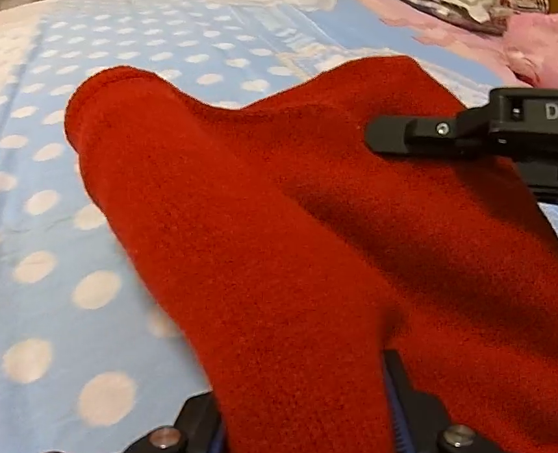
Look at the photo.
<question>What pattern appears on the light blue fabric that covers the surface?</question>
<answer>The light blue fabric has a pattern of pale polka dots.</answer>
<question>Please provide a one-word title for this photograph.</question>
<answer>Fabric</answer>
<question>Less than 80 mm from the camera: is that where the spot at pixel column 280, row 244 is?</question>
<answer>No.</answer>
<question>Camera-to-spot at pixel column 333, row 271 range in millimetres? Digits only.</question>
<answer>107</answer>
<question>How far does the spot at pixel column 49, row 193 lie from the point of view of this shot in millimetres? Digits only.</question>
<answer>273</answer>
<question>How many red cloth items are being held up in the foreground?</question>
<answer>One red item</answer>
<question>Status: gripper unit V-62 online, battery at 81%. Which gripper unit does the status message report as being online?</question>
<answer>The status message reports that gripper unit V-62 is online.</answer>
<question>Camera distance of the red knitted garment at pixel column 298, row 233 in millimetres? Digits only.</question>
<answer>113</answer>
